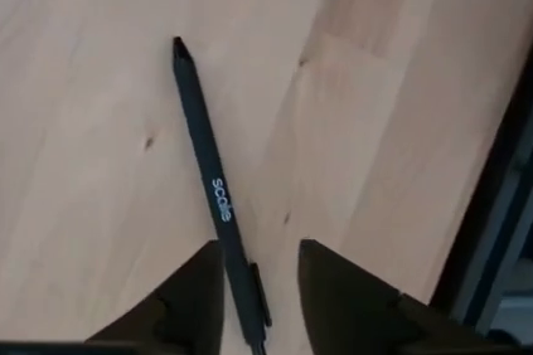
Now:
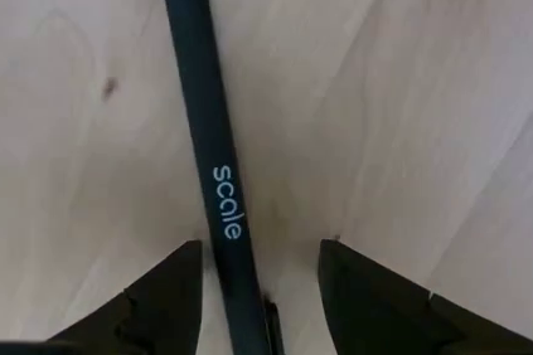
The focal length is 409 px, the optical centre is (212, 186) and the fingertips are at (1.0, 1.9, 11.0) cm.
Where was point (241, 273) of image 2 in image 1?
[233, 242]
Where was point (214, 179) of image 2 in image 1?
[213, 186]
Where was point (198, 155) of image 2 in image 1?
[202, 173]
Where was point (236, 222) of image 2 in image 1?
[227, 210]
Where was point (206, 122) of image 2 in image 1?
[206, 157]
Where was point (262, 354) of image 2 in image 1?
[252, 298]
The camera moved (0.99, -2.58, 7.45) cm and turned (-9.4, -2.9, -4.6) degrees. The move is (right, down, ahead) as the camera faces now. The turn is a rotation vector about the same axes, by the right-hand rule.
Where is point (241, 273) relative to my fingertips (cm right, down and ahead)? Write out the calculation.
Match in image 1: (233, 242)
Lens distortion: small
Corrected for the turn = (233, 242) rotated by (9.4, 2.9, 4.6) degrees = (252, 177)
Disparity in y = 177 - 273 = -96 px
Pixels from centre = 177 - 186 = -9 px
Depth = (focal length * move down - pixels from centre * move ahead) / disparity = (409 * (-2.58) - (-9) * 7.45) / (-96) = (-1055.22 - (-67.05)) / (-96) = -988.17 / (-96) = 10.3 cm
Right of the camera = (x - centre x) * depth / focal length = (241 - 212) * 10.3 / 409 = 0.7 cm
Down from the camera = (y - centre y) * depth / focal length = (273 - 186) * 10.3 / 409 = 2.2 cm
From the fingertips = (right, down, depth) - fingertips = (0.7, 2.2, 10.3) - (1.0, 1.9, 11.0) = (-0.3, 0.3, -0.7) cm
Is that point where the fingertips would close? yes
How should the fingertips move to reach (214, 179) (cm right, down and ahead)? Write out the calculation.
Match in image 1: (213, 186)
Lens distortion: small
Corrected for the turn = (213, 186) rotated by (9.4, 2.9, 4.6) degrees = (237, 119)
Disparity in y = 119 - 179 = -60 px
Pixels from centre = 119 - 186 = -67 px
Depth = (focal length * move down - pixels from centre * move ahead) / disparity = (409 * (-2.58) - (-67) * 7.45) / (-60) = (-1055.22 - (-499.15)) / (-60) = -556.07 / (-60) = 9.3 cm
Right of the camera = (x - centre x) * depth / focal length = (214 - 212) * 9.3 / 409 = 0.0 cm
Down from the camera = (y - centre y) * depth / focal length = (179 - 186) * 9.3 / 409 = -0.2 cm
From the fingertips = (right, down, depth) - fingertips = (0.0, -0.2, 9.3) - (1.0, 1.9, 11.0) = (-1.0, -2.1, -1.7) cm
Is that point where the fingertips would close? no
